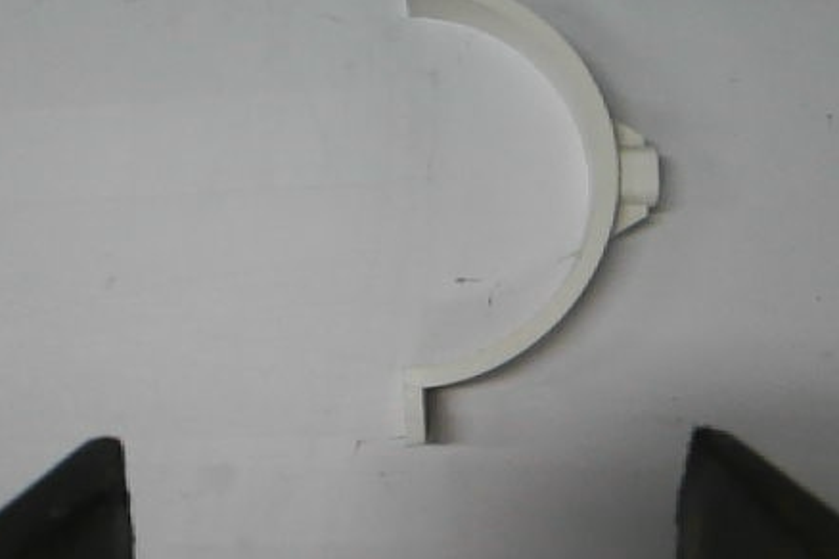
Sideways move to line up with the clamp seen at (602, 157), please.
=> 53 mm to the right.
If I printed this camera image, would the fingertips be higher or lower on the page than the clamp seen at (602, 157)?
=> Lower.
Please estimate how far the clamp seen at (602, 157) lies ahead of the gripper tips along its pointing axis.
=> 171 mm.
